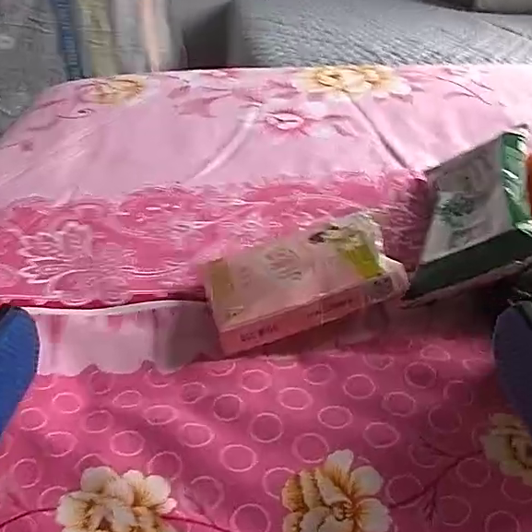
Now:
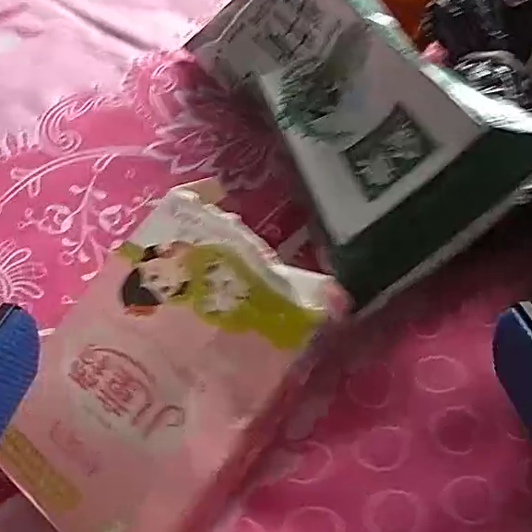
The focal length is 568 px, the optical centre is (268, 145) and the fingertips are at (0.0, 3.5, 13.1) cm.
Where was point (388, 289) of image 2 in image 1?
[431, 292]
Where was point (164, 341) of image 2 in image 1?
[313, 252]
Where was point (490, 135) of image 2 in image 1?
[513, 232]
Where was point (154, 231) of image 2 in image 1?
[341, 222]
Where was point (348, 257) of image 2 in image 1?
[421, 272]
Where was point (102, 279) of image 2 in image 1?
[306, 230]
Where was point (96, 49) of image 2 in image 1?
[376, 156]
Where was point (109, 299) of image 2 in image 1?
[303, 237]
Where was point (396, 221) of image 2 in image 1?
[450, 261]
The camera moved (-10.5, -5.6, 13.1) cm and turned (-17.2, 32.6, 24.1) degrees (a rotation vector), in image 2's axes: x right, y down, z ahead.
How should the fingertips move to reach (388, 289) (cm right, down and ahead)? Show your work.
In image 1: (431, 292)
Lens distortion: significant, but it mostly cancels in the depth
With the camera's turn undone = (431, 292) rotated by (17.2, -32.6, -24.1) degrees = (115, 110)
Parallax in x = 115 − 388 = -273 px
Pixels from centre = 115 − 268 = -153 px
Depth = (focal length × move right − pixels from centre × move ahead) / parallax = (568 × (-10.5) − (-153) × 13.1) / (-273) = (-5964 − (-2004.3)) / (-273) = -3959.7 / (-273) = 14.5 cm
Right of the camera ≈ 3.2 cm
Down from the camera ≈ 3.8 cm
From the fingertips = (right, down, depth) − fingertips = (3.2, 3.8, 14.5) − (0.0, 3.5, 13.1) = (3.2, 0.3, 1.4) cm
Between the fingers? maybe
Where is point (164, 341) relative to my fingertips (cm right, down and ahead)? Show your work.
In image 1: (313, 252)
Lens distortion: significant, but it mostly cancels in the depth
With the camera's turn undone = (313, 252) rotated by (17.2, -32.6, -24.1) degrees = (-17, 126)
Parallax in y = 126 − 341 = -215 px
Pixels from centre = 126 − 145 = -19 px
Depth = (focal length × move down − pixels from centre × move ahead) / parallax = (568 × (-5.6) − (-19) × 13.1) / (-215) = (-3180.8 − (-248.9)) / (-215) = -2931.9 / (-215) = 13.6 cm
Right of the camera ≈ -2.6 cm
Down from the camera ≈ 5.0 cm
From the fingertips = (right, down, depth) − fingertips = (-2.6, 5.0, 13.6) − (0.0, 3.5, 13.1) = (-2.6, 1.5, 0.5) cm
Between the fingers? maybe
